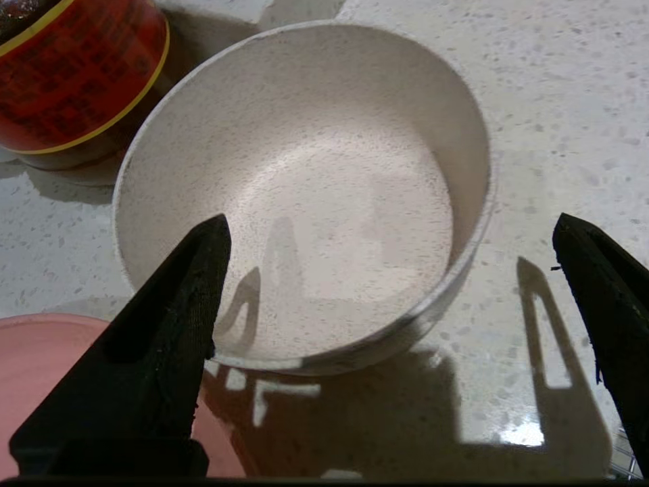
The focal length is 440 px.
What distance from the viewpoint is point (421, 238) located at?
170mm

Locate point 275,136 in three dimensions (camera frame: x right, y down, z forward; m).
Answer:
(-0.021, -0.047, 0.195)

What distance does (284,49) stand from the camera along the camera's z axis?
0.170m

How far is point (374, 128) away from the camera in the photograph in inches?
7.42

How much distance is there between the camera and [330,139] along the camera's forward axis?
0.196m

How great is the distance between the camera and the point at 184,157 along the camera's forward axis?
6.93 inches

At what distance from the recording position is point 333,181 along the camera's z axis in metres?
0.191

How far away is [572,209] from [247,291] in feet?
0.434

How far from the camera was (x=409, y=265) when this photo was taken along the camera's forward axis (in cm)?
16.7

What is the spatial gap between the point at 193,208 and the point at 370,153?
7.7 centimetres

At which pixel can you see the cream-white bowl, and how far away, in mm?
[325,189], 191 mm

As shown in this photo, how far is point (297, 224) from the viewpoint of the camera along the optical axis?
0.188 metres

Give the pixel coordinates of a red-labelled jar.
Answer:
(49, 68)

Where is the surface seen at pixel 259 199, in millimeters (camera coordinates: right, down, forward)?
(-28, -20, 197)

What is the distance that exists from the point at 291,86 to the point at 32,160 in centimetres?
11.6

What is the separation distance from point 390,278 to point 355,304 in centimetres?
1.6
